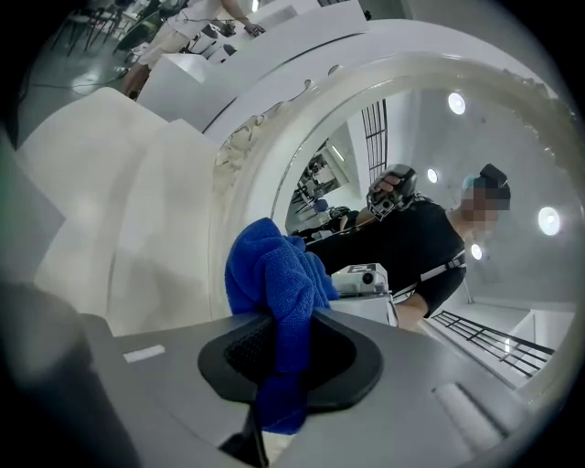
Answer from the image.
Input: Work out how far pixel column 257, row 278 is from the camera's viewpoint. Round it.
Output: 10 cm
Input: Work out whether pixel column 356, row 324 or pixel column 238, row 307 is the more distant one.
Output: Pixel column 238, row 307
Input: Can you see the cloth?
Output: Yes
